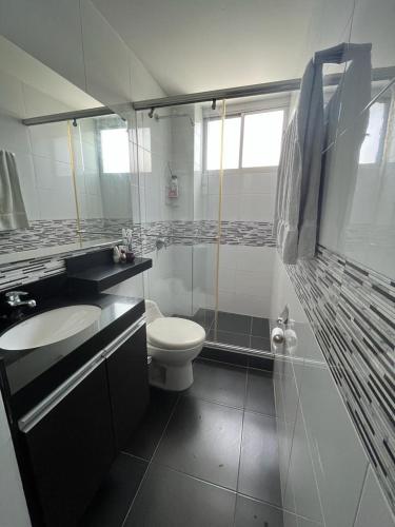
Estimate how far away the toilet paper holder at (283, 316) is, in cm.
121.3
